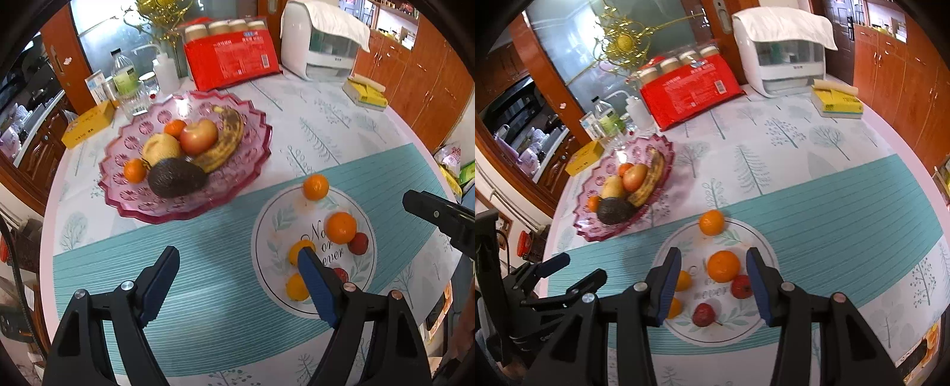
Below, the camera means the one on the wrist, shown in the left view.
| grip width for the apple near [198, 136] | 65 millimetres |
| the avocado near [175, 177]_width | 53 millimetres |
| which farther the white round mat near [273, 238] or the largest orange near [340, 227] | The white round mat |
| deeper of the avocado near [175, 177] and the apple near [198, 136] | The apple |
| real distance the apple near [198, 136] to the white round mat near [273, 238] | 185 millimetres |
